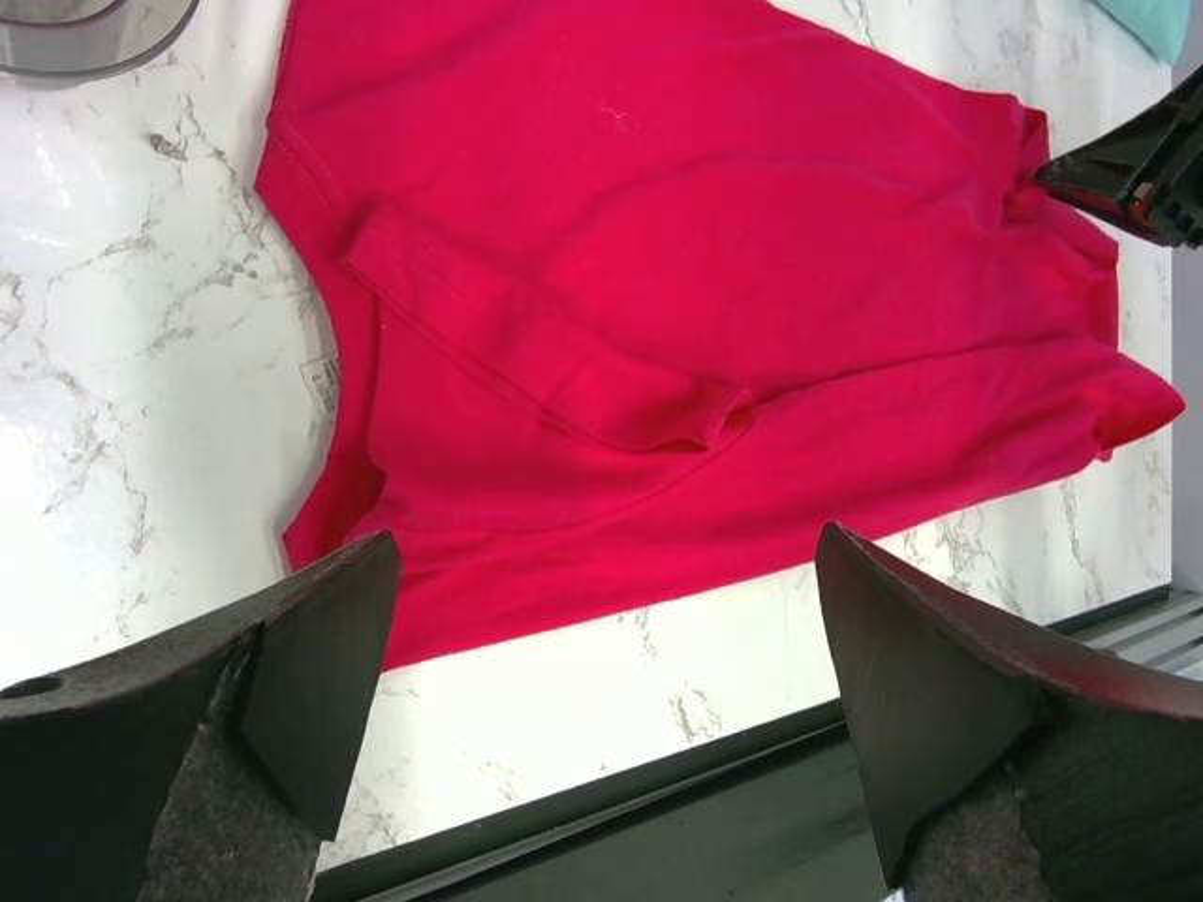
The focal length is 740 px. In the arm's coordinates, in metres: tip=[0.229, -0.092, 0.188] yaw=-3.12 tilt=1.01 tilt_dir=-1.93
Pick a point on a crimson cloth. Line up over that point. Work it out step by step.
Crimson cloth: at (696, 282)
Going straight down, the gripper lands at: (400, 513)
Error right in the image ≈ 0.157 m
Error up in the image ≈ 0.114 m
Image right, in the arm's axes = (cos(yaw), sin(yaw)) = (cos(-3.12), sin(-3.12)) = (-1.000, -0.022)
Image up, in the arm's axes = (-sin(yaw), cos(yaw)) = (0.022, -1.000)
Move = error right × image right + error up × image up = 0.157 × (-1.000, -0.022) + 0.114 × (0.022, -1.000) = (-0.154, -0.117) m
Goal = tip + move = (0.229, -0.092) + (-0.154, -0.117) = (0.075, -0.209) m
Distance to move = √((-0.154)² + (-0.117)²) = 0.193 m
Lined up to begin with (within 0.02 m)? 0.193 ≥ 0.02, so no
